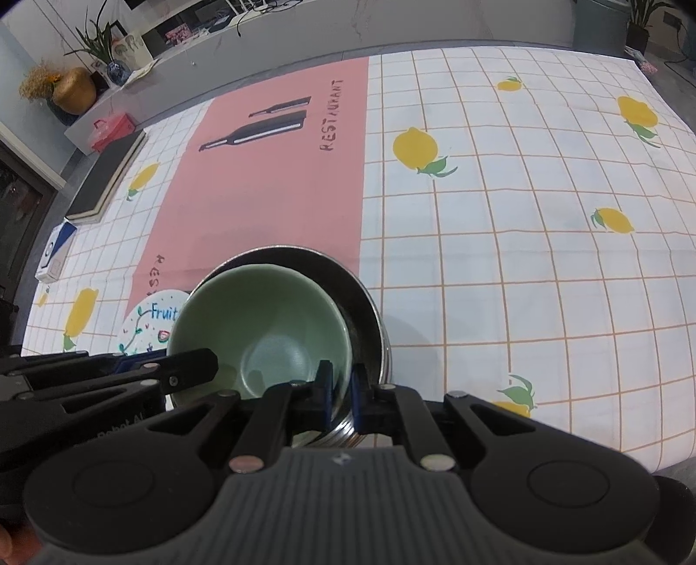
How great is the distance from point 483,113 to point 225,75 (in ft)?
5.20

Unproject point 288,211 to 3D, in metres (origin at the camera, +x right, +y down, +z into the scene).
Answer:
(-0.058, -0.085, 0.334)

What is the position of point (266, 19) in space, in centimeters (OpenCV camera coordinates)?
(-34.8, -124.1, 106.2)

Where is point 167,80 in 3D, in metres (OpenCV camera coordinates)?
(-0.971, -1.175, 1.327)

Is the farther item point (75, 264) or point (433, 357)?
point (75, 264)

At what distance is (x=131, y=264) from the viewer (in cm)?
38.6

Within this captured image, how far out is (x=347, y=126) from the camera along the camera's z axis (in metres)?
0.37

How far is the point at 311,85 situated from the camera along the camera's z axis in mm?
435

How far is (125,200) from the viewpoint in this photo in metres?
0.46

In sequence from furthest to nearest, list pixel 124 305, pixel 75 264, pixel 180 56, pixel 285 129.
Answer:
pixel 180 56
pixel 75 264
pixel 285 129
pixel 124 305

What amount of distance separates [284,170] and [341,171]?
73mm

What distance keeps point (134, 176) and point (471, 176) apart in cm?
55.8

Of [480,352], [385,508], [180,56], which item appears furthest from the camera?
[180,56]

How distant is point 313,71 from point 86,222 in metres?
0.51

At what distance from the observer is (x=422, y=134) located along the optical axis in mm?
332

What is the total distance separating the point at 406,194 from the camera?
0.30 metres

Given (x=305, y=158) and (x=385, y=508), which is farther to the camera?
(x=305, y=158)

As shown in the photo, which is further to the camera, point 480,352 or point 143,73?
point 143,73

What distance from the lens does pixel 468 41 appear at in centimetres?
106.9

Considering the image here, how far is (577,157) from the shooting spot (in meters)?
0.27

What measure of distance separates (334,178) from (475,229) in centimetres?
15.8

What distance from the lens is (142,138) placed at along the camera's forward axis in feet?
1.74

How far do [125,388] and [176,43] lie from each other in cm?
213.3
